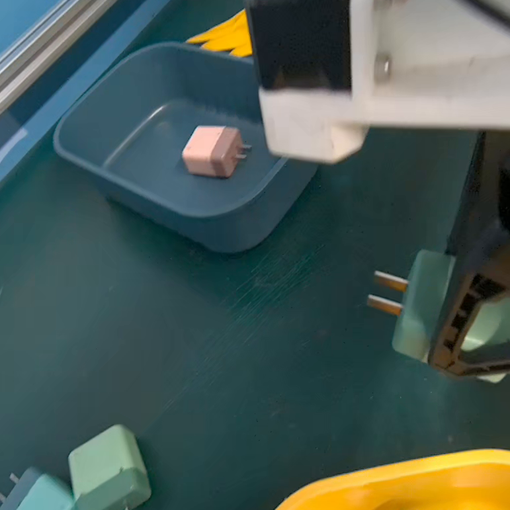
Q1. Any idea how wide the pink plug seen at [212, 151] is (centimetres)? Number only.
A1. 5.6

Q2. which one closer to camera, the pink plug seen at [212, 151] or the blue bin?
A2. pink plug

